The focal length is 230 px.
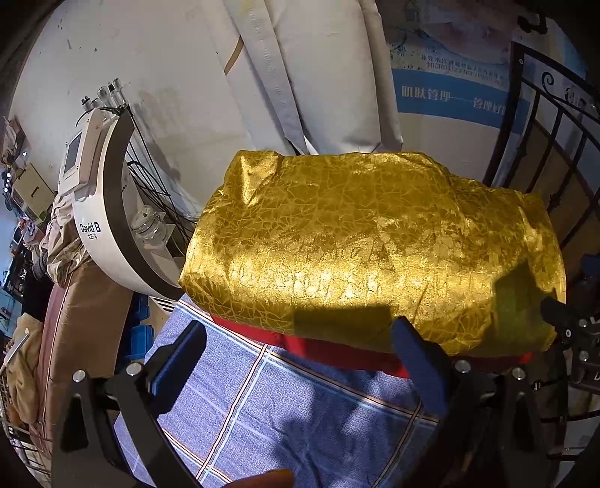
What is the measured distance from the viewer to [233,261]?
0.802 ft

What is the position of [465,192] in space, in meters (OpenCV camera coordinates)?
(0.227, -0.085, 0.249)

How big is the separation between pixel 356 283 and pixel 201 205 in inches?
44.01

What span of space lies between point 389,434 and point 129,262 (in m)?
0.886

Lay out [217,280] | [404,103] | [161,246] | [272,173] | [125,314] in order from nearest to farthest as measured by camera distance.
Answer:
1. [217,280]
2. [272,173]
3. [404,103]
4. [161,246]
5. [125,314]

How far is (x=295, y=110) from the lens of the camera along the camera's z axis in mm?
410

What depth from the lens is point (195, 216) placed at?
1.216m

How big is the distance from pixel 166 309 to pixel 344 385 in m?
1.101

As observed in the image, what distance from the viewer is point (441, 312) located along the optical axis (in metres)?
0.190

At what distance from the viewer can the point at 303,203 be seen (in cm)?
26.6

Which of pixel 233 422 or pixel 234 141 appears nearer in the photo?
pixel 233 422

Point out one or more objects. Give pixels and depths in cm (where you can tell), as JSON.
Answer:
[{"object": "shiny gold garment", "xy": [368, 240], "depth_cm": 22.5}, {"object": "white machine", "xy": [101, 210]}, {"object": "blue checked sheet", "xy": [285, 405], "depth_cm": 37.4}, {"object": "white curtain", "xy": [300, 75], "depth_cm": 32.2}]

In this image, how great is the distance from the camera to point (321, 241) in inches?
9.22

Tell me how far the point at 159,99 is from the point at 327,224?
904 mm

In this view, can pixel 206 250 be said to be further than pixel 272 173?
No

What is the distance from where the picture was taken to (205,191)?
104.4 centimetres

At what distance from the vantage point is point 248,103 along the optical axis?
459mm

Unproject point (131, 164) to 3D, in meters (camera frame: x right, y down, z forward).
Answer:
(-0.728, -0.386, 0.749)
